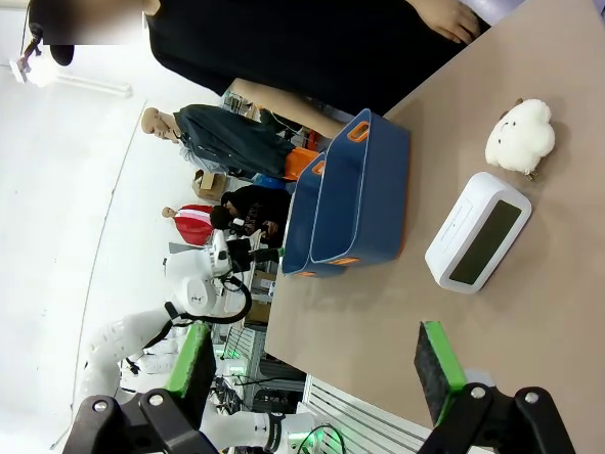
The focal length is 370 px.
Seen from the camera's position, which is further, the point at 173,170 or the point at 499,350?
the point at 173,170

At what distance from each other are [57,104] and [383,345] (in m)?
5.540

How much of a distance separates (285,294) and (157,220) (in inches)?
162.63

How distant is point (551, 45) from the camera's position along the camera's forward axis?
1.163 ft

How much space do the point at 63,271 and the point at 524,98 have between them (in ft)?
16.564

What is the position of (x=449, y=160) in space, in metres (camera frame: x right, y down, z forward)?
(0.226, -0.103, 0.532)

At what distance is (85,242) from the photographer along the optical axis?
14.024ft

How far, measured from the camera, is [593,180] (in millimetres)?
287

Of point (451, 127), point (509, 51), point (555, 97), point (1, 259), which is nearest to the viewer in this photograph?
point (555, 97)

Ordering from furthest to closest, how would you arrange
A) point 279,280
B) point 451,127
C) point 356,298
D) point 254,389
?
point 254,389 > point 279,280 > point 356,298 > point 451,127

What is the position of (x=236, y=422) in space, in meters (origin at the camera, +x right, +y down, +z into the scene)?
(-0.196, 0.584, 0.989)

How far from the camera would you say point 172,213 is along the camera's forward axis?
4.851m

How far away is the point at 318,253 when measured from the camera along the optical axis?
746 mm

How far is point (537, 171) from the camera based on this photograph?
0.362m

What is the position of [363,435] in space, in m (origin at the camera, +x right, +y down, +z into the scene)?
(0.149, 0.505, 0.794)

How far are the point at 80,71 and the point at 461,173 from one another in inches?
206.29

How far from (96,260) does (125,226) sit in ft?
1.967

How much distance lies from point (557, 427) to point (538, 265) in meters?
0.327

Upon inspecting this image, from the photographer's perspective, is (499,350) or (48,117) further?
(48,117)

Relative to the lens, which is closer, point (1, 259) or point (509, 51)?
point (509, 51)

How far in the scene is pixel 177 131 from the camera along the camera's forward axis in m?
2.164

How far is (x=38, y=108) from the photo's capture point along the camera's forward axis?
414.8 cm

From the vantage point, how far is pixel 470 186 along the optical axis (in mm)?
374
